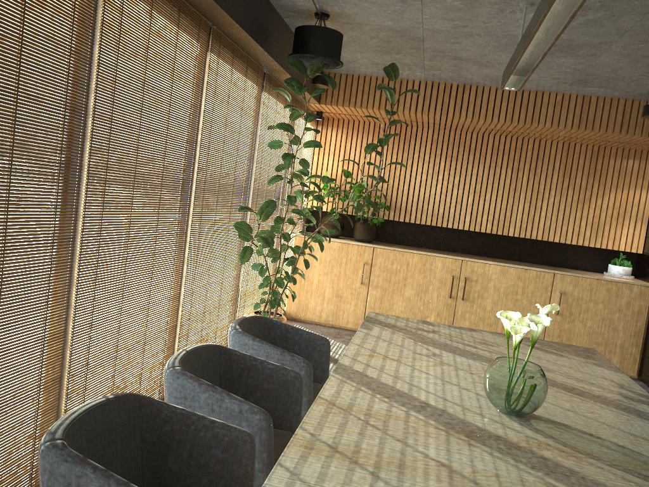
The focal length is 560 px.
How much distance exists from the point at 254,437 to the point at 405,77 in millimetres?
5671

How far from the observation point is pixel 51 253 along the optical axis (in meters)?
2.91

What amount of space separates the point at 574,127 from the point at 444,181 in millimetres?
1996

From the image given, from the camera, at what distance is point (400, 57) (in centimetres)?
626

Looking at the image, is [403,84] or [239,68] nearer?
[239,68]

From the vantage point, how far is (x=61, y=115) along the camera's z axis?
2844 millimetres

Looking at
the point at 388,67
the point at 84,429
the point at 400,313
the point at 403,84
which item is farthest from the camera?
the point at 400,313

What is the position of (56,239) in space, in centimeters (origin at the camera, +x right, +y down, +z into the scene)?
(-140, -2, 294)

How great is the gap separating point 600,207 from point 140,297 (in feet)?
21.8

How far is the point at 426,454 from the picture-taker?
83.1 inches

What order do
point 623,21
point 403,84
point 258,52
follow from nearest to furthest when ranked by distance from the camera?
1. point 623,21
2. point 258,52
3. point 403,84

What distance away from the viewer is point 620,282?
7429 millimetres

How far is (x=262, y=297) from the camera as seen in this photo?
22.9 ft

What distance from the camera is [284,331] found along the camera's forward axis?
410 centimetres

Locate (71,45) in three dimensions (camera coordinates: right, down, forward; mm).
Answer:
(-1278, -996, 2836)

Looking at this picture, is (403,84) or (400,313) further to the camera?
(400,313)

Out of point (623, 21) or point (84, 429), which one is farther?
point (623, 21)

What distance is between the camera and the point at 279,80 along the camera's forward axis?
6282 millimetres

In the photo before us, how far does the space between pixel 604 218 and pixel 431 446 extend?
6.88 meters

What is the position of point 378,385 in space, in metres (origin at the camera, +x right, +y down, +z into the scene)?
(0.27, 0.72, 2.84)

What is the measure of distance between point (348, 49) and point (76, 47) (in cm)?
386

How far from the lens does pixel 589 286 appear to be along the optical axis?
7492mm

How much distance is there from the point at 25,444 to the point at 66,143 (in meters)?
1.60
